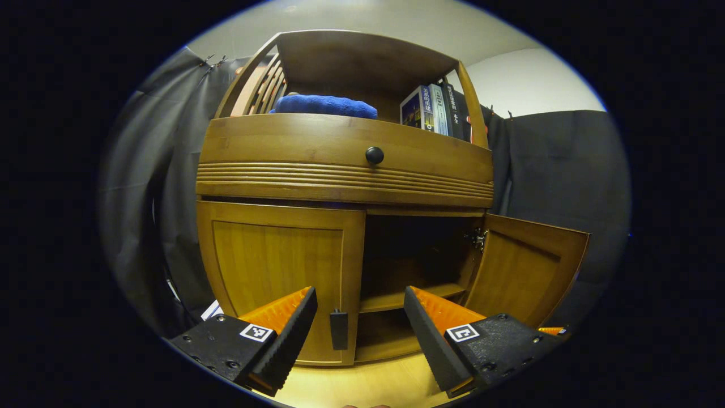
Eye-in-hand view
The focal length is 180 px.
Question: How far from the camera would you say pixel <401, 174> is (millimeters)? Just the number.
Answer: 255

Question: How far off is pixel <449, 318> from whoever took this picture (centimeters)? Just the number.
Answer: 8.6

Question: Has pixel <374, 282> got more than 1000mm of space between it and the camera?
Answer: No

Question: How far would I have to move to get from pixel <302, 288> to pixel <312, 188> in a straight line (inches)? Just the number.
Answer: 7.2

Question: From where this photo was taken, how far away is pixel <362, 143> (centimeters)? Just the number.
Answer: 24.2

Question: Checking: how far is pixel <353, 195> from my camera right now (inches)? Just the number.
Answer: 9.6

